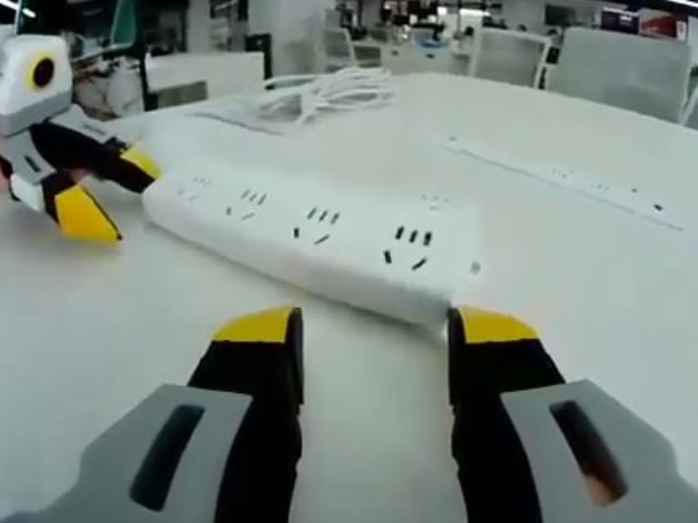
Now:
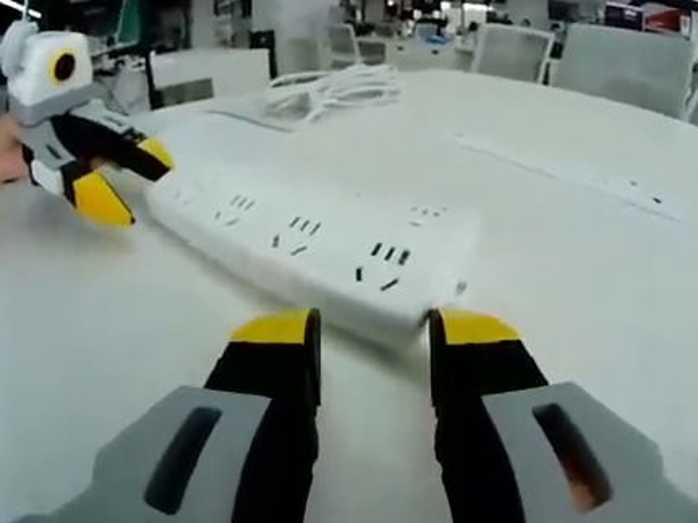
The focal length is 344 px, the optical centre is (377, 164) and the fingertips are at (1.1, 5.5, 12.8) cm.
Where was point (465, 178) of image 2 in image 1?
[461, 183]
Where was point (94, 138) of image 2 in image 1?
[75, 148]
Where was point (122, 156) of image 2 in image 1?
[104, 167]
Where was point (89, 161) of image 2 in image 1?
[71, 172]
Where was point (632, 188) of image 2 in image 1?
[632, 195]
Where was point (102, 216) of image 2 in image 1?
[86, 230]
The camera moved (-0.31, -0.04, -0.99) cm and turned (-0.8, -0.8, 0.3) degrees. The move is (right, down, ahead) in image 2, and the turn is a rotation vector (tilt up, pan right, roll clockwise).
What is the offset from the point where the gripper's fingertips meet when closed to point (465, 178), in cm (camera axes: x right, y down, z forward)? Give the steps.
Same point in image 1: (461, 183)
Lens distortion: small
With the camera's turn undone = (461, 183) rotated by (0.8, 0.8, -0.3) degrees = (466, 178)
Parallax in x = 466 - 465 = 1 px, too small to triangulate
Estimated depth ≈ 28.0 cm
Right of the camera = (x - centre x) · depth / focal length = (465 - 377) · 28.0 / 344 = 7.2 cm
Down from the camera = (y - centre y) · depth / focal length = (178 - 164) · 28.0 / 344 = 1.1 cm
Offset = (right, down, depth) - fingertips = (7.2, 1.1, 28.0) - (1.1, 5.5, 12.8) = (6.1, -4.4, 15.2) cm
Between the fingers? no
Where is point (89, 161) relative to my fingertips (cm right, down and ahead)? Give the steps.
Same point in image 1: (71, 172)
Lens distortion: too large to triangulate
Estimated depth ≈ 18.6 cm
Right of the camera ≈ -21.1 cm
Down from the camera ≈ -0.2 cm
Offset = (right, down, depth) - fingertips = (-21.1, -0.2, 18.6) - (1.1, 5.5, 12.8) = (-22.2, -5.7, 5.8) cm
Between the fingers? no
